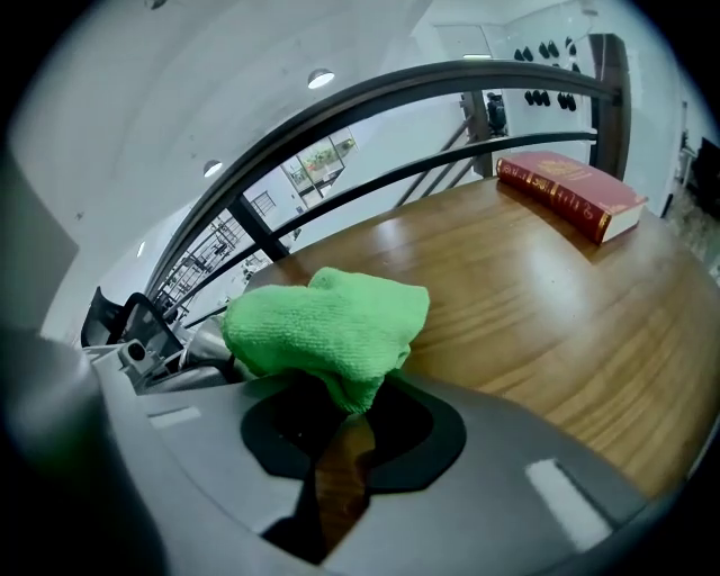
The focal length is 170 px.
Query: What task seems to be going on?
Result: The gripper seems to be wiping the table or moving a cloth over it.
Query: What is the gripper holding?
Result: A green cloth
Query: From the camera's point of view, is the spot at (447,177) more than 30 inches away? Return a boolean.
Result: true
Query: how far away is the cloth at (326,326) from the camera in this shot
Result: approximately 3.1 inches
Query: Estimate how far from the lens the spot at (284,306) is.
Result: approximately 3.2 inches
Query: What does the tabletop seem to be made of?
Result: The tabletop seems to be made of wood.
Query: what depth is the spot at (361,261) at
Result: approximately 11.5 inches
